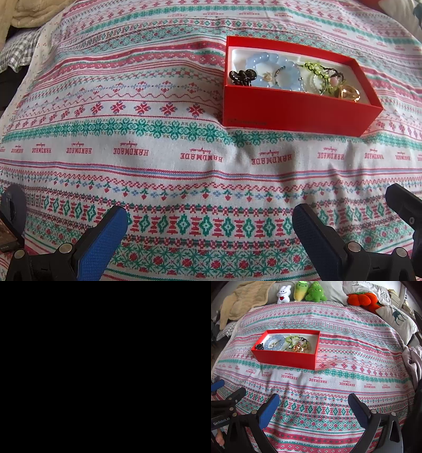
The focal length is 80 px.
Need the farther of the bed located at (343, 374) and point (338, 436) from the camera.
The bed located at (343, 374) is more distant.
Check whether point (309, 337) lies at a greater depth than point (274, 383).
Yes.
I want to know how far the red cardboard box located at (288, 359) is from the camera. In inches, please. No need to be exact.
That's 7 inches.
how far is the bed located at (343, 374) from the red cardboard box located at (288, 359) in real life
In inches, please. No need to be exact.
Estimated: 5 inches.
